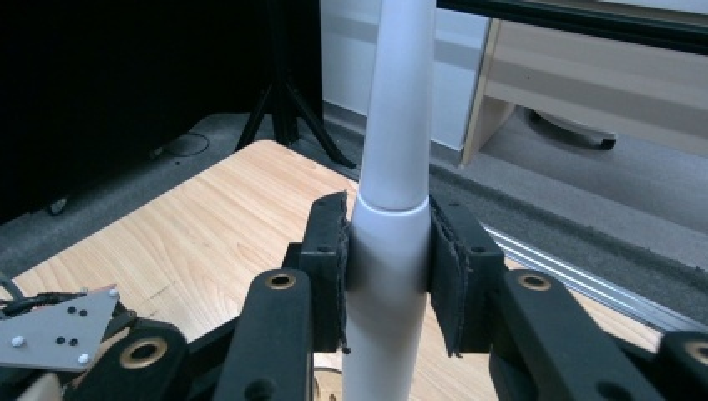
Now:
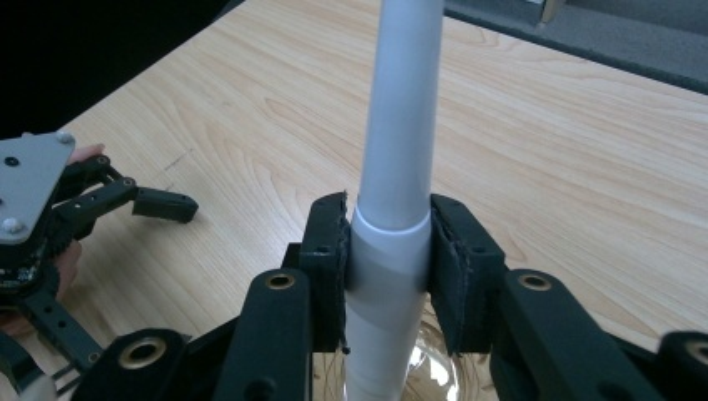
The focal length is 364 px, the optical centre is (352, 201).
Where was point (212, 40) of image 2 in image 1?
[198, 189]
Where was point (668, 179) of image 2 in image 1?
hidden
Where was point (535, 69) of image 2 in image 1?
hidden
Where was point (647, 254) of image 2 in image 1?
[487, 378]
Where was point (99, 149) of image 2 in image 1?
[112, 287]
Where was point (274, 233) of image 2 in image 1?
hidden
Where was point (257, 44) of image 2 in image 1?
[234, 196]
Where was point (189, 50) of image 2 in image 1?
[178, 195]
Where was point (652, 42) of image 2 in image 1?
[541, 188]
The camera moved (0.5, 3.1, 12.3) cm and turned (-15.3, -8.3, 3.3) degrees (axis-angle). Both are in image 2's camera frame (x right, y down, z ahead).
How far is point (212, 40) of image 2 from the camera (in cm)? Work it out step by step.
Same point in image 1: (198, 189)
Lens distortion: small
Without the rotation = (198, 189) rotated by (15.3, 8.3, -3.3) degrees = (249, 99)
Disparity in y = 99 - 40 = 59 px
Pixels from centre = 99 - 201 = -102 px
Depth = (focal length * move down - pixels from centre * move ahead) / disparity = (364 * 3.1 - (-102) * 12.3) / 59 = (1128.4 - (-1254.6)) / 59 = 2383 / 59 = 40.4 cm
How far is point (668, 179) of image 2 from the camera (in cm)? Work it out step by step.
Same point in image 1: hidden, so can't triangulate
Estimated depth ~ 23.0 cm
